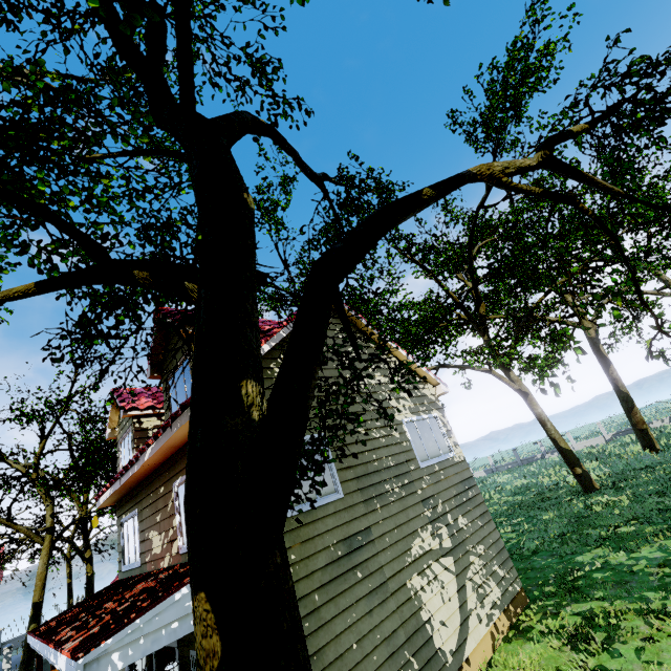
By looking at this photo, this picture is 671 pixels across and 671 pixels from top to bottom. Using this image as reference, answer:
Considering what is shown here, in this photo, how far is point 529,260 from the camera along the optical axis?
19.4 metres

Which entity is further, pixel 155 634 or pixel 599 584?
pixel 599 584

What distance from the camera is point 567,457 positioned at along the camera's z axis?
19.1 metres

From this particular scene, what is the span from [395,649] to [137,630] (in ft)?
15.1

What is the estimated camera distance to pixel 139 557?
29.0 ft

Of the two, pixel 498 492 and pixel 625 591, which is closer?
pixel 625 591

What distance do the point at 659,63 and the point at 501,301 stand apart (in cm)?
2931

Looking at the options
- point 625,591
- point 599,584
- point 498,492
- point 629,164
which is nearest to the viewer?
point 629,164

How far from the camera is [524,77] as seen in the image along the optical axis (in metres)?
13.9

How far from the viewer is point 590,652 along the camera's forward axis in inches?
254

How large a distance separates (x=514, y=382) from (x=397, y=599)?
18.2 m

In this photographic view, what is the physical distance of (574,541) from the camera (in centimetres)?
1241

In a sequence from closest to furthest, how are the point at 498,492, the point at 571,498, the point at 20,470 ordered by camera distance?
the point at 571,498 → the point at 20,470 → the point at 498,492

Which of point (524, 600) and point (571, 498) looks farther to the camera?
point (571, 498)

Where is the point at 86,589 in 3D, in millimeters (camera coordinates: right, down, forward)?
(-19285, 19691, 25984)

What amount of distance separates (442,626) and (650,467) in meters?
19.8

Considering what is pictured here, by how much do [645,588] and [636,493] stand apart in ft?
31.5

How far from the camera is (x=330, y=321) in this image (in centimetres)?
1000

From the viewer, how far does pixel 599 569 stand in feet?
31.9

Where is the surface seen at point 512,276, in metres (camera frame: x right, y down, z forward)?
(10.76, -3.61, 20.44)

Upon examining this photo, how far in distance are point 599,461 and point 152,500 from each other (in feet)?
91.0

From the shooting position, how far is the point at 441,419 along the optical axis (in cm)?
1116

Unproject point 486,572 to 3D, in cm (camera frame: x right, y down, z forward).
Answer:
(397, 622, 878)
